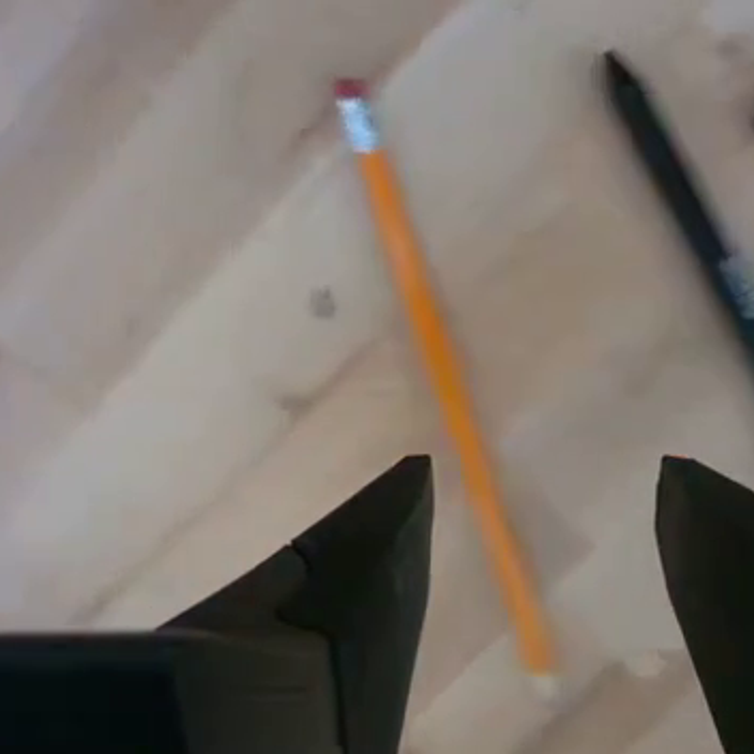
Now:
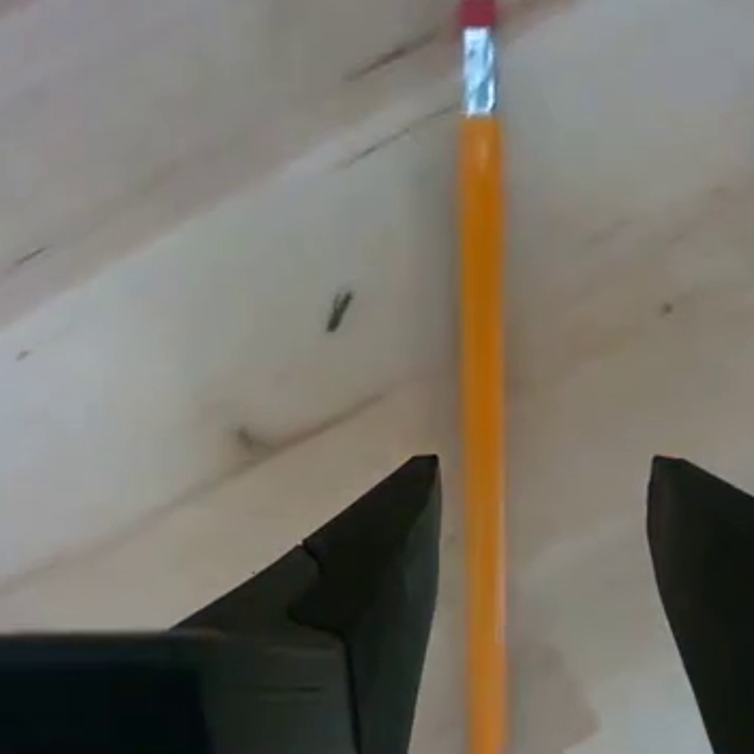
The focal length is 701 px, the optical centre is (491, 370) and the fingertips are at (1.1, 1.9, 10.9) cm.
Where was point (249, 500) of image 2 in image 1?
[304, 446]
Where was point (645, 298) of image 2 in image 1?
[519, 232]
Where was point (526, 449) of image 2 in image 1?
[470, 362]
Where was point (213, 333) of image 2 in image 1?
[249, 339]
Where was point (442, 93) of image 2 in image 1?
[342, 145]
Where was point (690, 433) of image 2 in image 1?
[582, 317]
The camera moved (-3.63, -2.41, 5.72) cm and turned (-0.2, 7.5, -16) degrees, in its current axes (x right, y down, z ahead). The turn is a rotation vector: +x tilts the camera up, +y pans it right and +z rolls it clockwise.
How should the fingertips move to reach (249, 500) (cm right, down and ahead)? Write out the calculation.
Match in image 1: (304, 446)
Lens distortion: small
With the camera's turn undone = (304, 446) rotated by (0.2, -7.5, 16) degrees = (188, 377)
Parallax in y = 377 - 500 = -123 px
Pixels from centre = 377 - 370 = 7 px
Depth = (focal length × move down - pixels from centre × move ahead) / parallax = (701 × (-2.41) - 7 × 5.72) / (-123) = (-1689.41 - 40.04) / (-123) = -1729.45 / (-123) = 14.1 cm
Right of the camera = (x - centre x) × depth / focal length = (249 - 491) × 14.1 / 701 = -4.9 cm
Down from the camera = (y - centre y) × depth / focal length = (500 - 370) × 14.1 / 701 = 2.6 cm
Offset = (right, down, depth) - fingertips = (-4.9, 2.6, 14.1) - (1.1, 1.9, 10.9) = (-6.0, 0.7, 3.2) cm
Between the fingers? no
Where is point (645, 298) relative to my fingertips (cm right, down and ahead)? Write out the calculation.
Match in image 1: (519, 232)
Lens distortion: small
With the camera's turn undone = (519, 232) rotated by (0.2, -7.5, 16) degrees = (466, 230)
Parallax in x = 466 - 645 = -179 px
Pixels from centre = 466 - 491 = -25 px
Depth = (focal length × move right - pixels from centre × move ahead) / parallax = (701 × (-3.63) - (-25) × 5.72) / (-179) = (-2544.63 - (-143)) / (-179) = -2401.63 / (-179) = 13.4 cm
Right of the camera = (x - centre x) × depth / focal length = (645 - 491) × 13.4 / 701 = 2.9 cm
Down from the camera = (y - centre y) × depth / focal length = (298 - 370) × 13.4 / 701 = -1.4 cm
Offset = (right, down, depth) - fingertips = (2.9, -1.4, 13.4) - (1.1, 1.9, 10.9) = (1.8, -3.3, 2.5) cm
Between the fingers? no
